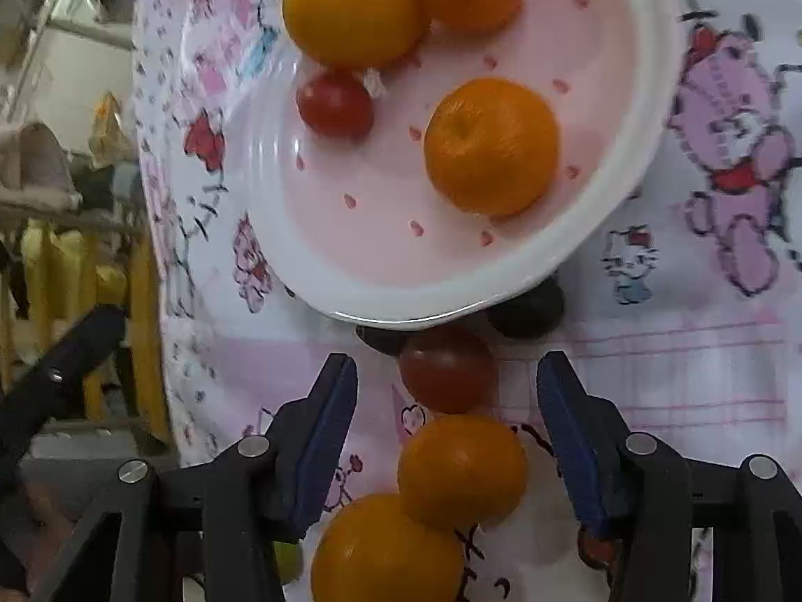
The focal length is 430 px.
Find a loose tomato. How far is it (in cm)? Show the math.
Pixel: (448, 369)
Edge pixels: (403, 384), (495, 358)
Span in the image = √((495 - 403)² + (384 - 358)²) = 96 px
Real span ≈ 3.2 cm
Depth = focal length · real span / span in the image = 430 · 3.2 / 96 = 14.3 cm
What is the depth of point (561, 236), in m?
0.114
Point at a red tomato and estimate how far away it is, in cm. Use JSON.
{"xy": [335, 103], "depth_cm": 17.4}
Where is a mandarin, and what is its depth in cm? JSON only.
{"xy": [462, 471], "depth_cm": 11.9}
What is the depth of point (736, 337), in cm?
10.2
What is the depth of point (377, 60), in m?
0.170
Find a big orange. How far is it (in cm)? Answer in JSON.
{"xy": [387, 569], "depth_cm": 11.4}
